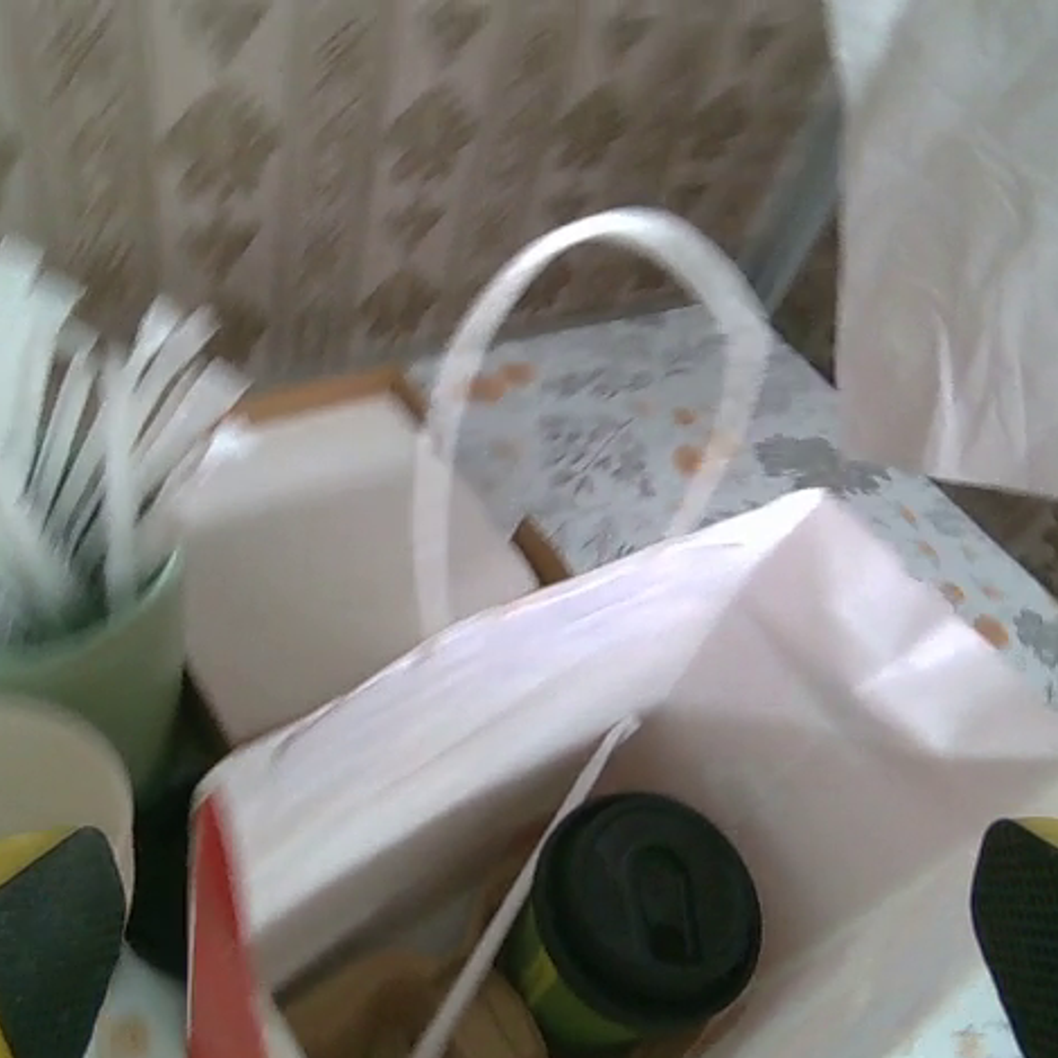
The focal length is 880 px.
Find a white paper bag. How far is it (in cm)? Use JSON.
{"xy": [860, 657], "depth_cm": 28.6}
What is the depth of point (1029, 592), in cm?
70.8
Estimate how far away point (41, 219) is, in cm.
48.0
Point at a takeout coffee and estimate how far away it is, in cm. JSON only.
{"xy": [653, 903], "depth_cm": 32.2}
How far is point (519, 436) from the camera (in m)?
0.659
